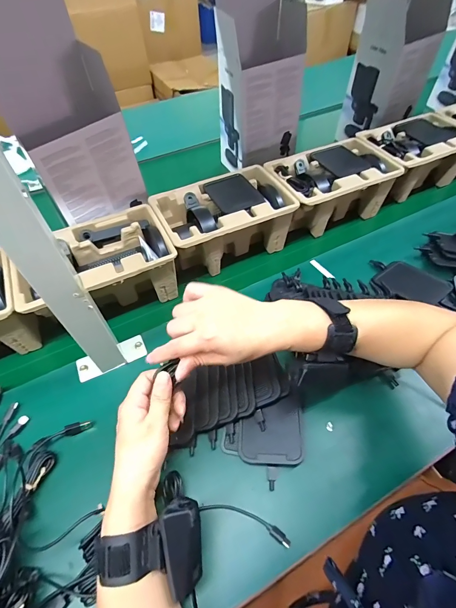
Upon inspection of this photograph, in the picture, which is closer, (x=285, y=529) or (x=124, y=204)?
(x=285, y=529)

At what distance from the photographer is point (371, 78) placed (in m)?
0.722

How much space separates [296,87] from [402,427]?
673 mm

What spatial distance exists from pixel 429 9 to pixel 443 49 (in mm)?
304

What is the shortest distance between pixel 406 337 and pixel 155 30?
7.278 feet

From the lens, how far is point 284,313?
32.7 centimetres

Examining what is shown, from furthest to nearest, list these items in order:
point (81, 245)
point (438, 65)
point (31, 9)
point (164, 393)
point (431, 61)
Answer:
point (438, 65)
point (431, 61)
point (31, 9)
point (81, 245)
point (164, 393)

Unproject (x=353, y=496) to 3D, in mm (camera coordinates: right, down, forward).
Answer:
(143, 220, 356)

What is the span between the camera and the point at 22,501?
1.124 feet

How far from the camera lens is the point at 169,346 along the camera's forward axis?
0.317 metres

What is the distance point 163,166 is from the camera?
3.996ft

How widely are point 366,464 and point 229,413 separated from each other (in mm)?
176

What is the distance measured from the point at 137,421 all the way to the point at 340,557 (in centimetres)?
27.2

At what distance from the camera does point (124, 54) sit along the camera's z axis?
1629 millimetres

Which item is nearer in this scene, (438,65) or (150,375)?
(150,375)

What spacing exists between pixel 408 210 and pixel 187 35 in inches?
69.79

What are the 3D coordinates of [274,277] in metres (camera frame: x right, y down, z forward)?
(0.082, -0.047, 0.547)

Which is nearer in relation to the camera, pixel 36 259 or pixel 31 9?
pixel 36 259

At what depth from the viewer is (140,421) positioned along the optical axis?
303 mm

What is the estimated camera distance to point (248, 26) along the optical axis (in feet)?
2.083

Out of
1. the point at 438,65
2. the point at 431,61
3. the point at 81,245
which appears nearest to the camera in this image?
the point at 81,245

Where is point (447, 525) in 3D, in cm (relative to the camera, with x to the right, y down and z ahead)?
(15.9, 16.0, 22.5)

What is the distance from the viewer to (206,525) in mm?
349
